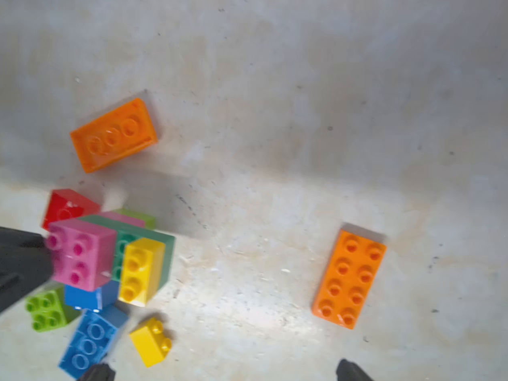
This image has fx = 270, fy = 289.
1. Suppose the image is mirrored across its horizontal midline. Is the long green brick at <124, 227> then right or left of centre?
left
2. Putting the long green brick at <124, 227> into the spot the orange brick at <357, 254> currently occupies means moving it which way in the image, left or right?
right
